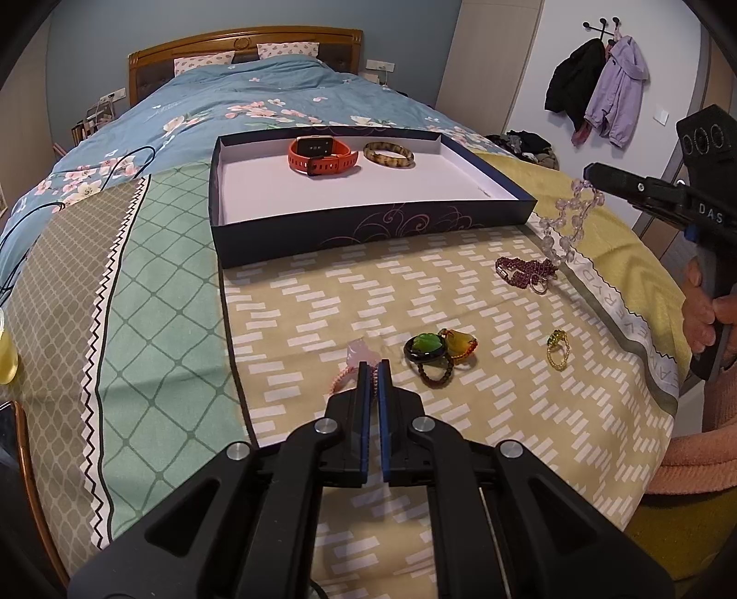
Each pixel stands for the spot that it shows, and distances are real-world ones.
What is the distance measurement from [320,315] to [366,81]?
1807 mm

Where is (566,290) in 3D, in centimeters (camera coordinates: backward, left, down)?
(-21.0, -17.4, -0.5)

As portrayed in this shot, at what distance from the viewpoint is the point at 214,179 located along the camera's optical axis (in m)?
0.18

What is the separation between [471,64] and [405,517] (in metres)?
2.72

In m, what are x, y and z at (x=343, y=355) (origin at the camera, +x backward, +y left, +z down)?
(-0.139, 0.014, 0.029)

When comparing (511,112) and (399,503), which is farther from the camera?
(511,112)

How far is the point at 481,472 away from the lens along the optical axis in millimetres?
64

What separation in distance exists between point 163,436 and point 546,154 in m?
2.00

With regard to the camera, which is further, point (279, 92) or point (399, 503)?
point (279, 92)

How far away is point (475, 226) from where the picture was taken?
0.785 feet

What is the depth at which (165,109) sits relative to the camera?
0.64m

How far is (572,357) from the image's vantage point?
16.0 cm

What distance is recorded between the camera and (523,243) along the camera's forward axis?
0.807ft

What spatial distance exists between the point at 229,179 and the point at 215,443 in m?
0.24

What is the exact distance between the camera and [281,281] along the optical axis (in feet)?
0.54

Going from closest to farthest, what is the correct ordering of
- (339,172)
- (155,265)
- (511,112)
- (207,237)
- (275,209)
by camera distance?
(155,265), (207,237), (275,209), (339,172), (511,112)

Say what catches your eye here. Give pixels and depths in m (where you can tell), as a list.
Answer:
- box [368,222]: 0.185 m
- clear bead bracelet [565,221]

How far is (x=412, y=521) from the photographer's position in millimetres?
88
